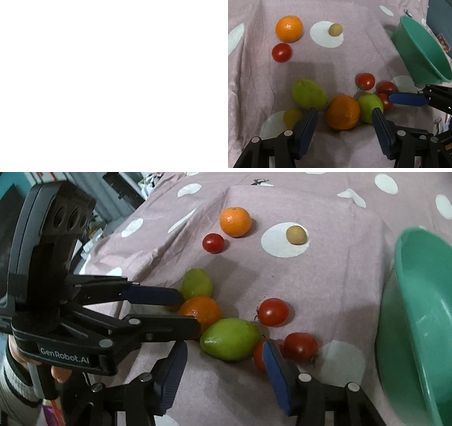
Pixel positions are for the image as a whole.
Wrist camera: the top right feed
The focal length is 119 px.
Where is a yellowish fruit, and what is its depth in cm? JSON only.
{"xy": [292, 117], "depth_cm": 11.8}
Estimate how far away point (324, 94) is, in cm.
13.9
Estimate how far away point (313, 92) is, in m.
0.130
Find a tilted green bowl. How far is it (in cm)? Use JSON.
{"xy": [409, 49], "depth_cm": 20.0}
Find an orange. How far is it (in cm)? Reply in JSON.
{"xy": [343, 115], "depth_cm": 12.5}
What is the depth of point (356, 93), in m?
0.185
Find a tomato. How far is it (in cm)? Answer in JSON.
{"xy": [281, 53], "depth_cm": 14.7}
